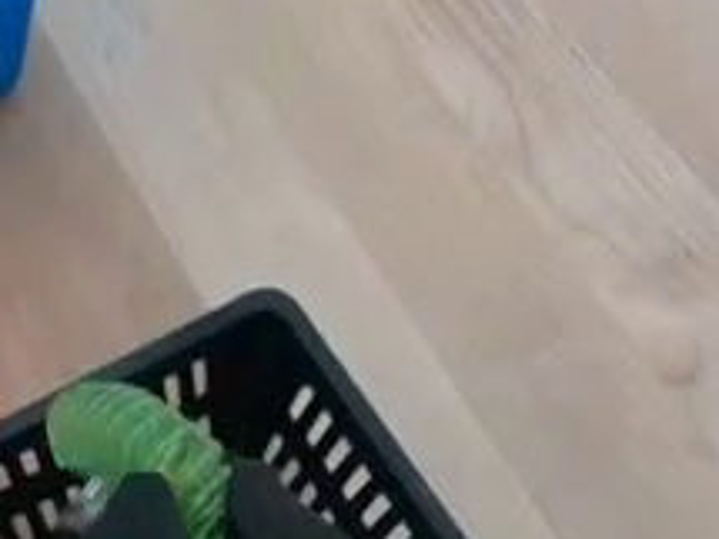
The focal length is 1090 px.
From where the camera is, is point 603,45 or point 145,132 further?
point 603,45

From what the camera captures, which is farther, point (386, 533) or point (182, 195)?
point (182, 195)

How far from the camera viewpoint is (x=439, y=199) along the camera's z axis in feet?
0.98

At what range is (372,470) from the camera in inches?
8.58

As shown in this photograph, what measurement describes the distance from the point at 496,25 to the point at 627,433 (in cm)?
12.3

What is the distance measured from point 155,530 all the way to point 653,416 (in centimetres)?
21.5

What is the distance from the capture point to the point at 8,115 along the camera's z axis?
0.991ft

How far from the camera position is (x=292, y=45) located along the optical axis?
315 mm

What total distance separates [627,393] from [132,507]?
0.21 metres

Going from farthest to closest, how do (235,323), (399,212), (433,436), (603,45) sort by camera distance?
(603,45)
(399,212)
(433,436)
(235,323)

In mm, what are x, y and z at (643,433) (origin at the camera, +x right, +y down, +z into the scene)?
(65, 40, 280)

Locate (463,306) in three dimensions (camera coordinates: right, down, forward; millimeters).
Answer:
(24, 10, 286)

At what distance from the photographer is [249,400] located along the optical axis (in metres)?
0.24

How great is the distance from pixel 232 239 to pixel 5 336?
6.5 centimetres

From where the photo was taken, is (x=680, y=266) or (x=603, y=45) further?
(x=603, y=45)

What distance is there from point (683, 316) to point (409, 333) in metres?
0.07

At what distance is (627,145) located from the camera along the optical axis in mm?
318

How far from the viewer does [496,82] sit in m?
0.32

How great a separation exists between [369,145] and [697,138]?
0.09m

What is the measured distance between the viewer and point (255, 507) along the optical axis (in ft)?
0.30

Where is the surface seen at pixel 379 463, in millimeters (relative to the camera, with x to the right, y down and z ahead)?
(3, 38, 214)

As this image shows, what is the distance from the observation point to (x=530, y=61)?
0.33 meters

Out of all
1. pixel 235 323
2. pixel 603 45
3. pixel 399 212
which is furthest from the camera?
pixel 603 45
